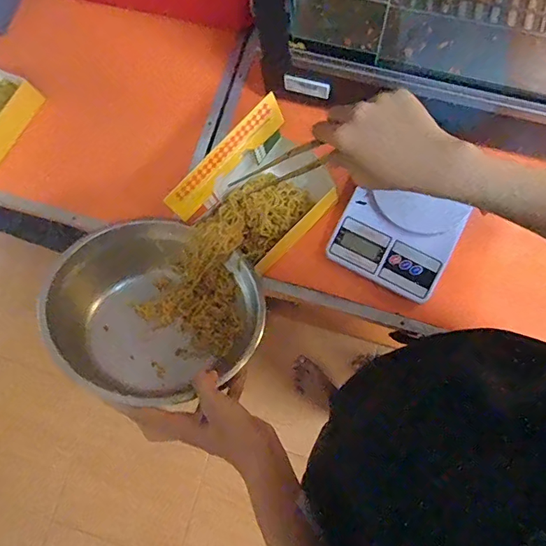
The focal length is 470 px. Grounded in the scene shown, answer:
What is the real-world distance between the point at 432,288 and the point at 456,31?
31.3cm

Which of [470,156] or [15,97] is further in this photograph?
[15,97]

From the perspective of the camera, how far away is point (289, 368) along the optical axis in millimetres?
1377

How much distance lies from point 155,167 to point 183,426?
19.35 inches

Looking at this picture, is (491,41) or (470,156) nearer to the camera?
(470,156)

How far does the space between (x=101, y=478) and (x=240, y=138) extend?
4.242ft

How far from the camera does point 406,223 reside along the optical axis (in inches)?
24.12

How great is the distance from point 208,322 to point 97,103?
1.376 feet

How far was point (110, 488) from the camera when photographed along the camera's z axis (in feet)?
4.676

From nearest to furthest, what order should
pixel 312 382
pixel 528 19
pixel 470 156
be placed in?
1. pixel 470 156
2. pixel 528 19
3. pixel 312 382

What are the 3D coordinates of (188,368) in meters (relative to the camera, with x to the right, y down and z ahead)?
(-0.100, 0.113, 0.556)

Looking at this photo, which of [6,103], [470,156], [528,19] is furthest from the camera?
[6,103]

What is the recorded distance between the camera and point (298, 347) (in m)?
1.413

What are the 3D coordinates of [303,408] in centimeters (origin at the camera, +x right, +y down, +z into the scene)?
(8.9, 39.0, 135.1)

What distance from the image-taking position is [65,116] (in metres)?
0.730

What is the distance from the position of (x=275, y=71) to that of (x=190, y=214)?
22.5 centimetres

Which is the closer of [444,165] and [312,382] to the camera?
[444,165]

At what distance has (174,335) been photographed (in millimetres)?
575

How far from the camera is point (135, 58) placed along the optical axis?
732 mm

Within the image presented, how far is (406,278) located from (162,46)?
519 millimetres

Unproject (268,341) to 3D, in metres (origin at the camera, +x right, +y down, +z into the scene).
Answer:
(-0.012, 0.203, 1.387)

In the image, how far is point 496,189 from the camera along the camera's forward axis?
15.25 inches

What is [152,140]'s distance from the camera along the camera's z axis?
783 millimetres
